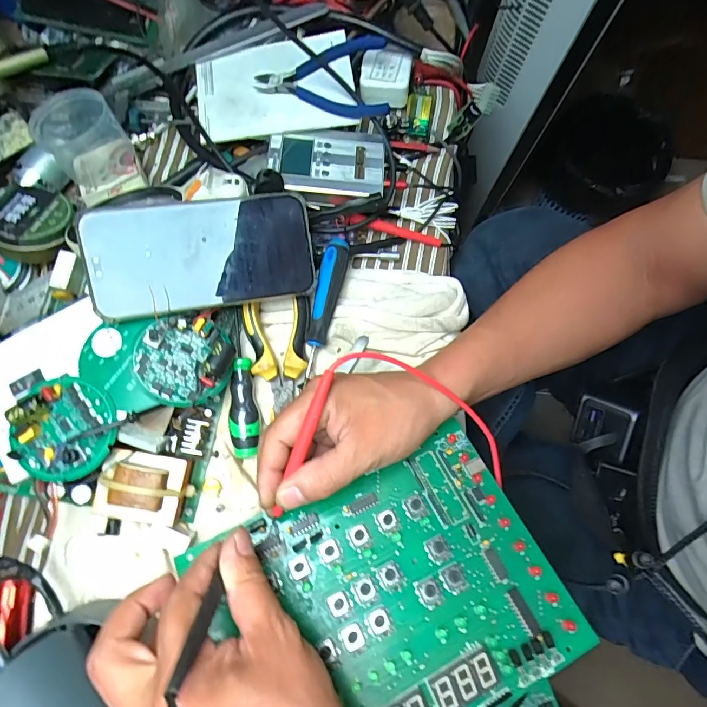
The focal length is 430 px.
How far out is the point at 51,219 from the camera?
0.35m

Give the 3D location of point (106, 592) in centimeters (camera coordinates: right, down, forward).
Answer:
(-18.7, 18.1, 32.4)

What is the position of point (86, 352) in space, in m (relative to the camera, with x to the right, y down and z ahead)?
(-0.195, -0.001, 0.312)

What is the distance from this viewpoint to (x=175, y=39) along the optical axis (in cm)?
37.9

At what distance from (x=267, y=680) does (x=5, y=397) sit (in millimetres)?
264

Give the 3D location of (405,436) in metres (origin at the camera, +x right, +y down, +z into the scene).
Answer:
(0.034, 0.054, 0.280)

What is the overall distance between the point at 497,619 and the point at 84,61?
550 millimetres

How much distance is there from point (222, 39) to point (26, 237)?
0.781 ft

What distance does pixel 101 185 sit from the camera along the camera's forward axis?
367mm

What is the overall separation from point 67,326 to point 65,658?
21.5 cm

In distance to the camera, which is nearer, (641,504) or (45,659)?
(45,659)

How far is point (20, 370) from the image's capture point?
0.31 m

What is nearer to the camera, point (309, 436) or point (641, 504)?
point (309, 436)

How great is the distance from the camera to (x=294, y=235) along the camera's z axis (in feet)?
1.09

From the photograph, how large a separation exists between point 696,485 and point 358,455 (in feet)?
0.79

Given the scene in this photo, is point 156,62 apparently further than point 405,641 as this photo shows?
Yes

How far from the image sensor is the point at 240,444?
0.33 metres

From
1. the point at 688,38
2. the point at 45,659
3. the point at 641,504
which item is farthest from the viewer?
the point at 688,38

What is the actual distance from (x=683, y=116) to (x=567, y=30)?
613 mm

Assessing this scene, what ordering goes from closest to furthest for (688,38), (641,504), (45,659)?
(45,659) → (641,504) → (688,38)

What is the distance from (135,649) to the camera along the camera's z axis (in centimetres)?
21.2

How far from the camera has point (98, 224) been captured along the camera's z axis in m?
0.29

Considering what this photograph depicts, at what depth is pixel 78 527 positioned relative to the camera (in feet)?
1.08
